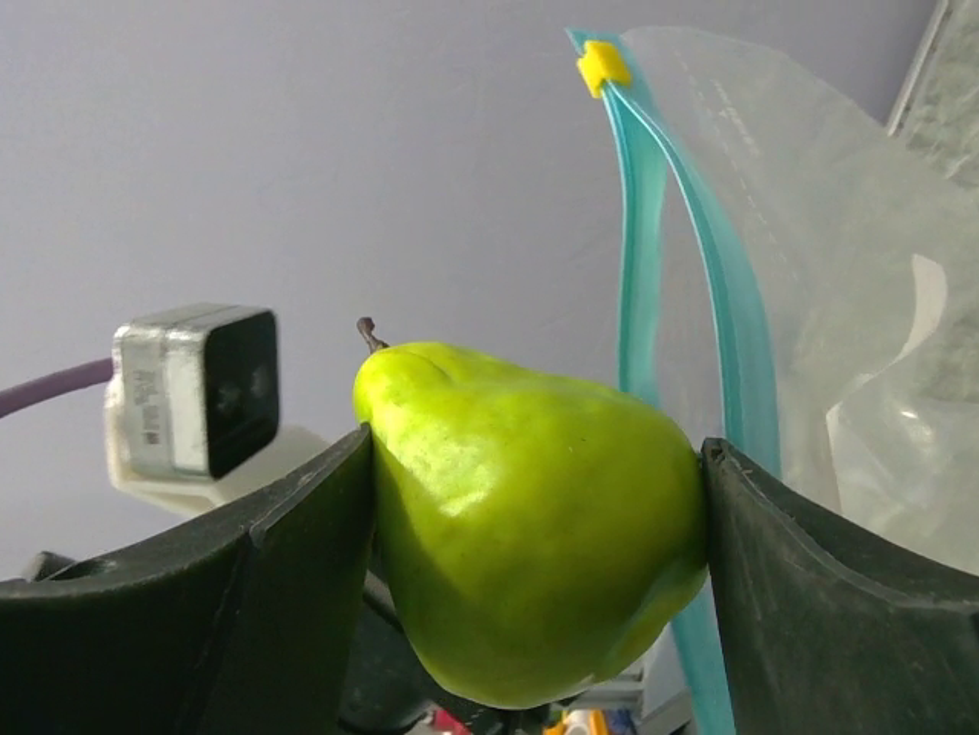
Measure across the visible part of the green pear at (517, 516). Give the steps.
Real size: about 6.4 cm
Edges: (375, 537), (702, 491)
Size in the image = sqrt((702 - 375)^2 + (537 - 491)^2) = 330 px
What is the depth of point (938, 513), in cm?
36.8
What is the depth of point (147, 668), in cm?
6.4
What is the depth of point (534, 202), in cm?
48.5
